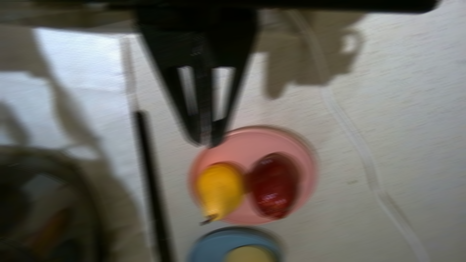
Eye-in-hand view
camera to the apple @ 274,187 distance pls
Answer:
around 305 mm
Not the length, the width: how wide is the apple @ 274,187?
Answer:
around 71 mm
